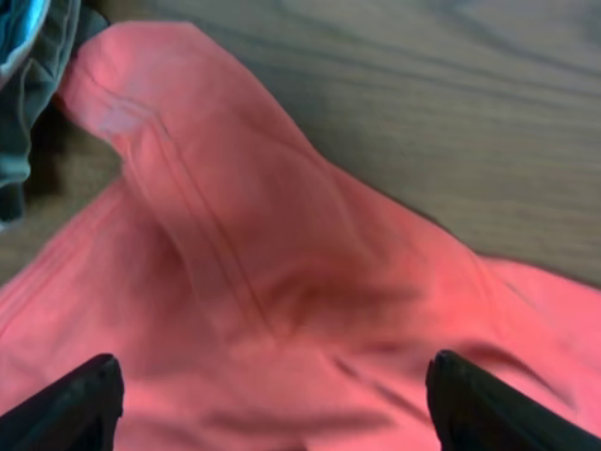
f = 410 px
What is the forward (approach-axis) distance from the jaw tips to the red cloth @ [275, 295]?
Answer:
78 millimeters
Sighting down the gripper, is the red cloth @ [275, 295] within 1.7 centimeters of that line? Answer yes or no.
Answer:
no
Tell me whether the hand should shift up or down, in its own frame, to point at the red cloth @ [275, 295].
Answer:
down
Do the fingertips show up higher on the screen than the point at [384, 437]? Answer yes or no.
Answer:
yes
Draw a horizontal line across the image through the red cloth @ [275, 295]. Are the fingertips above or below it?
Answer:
below
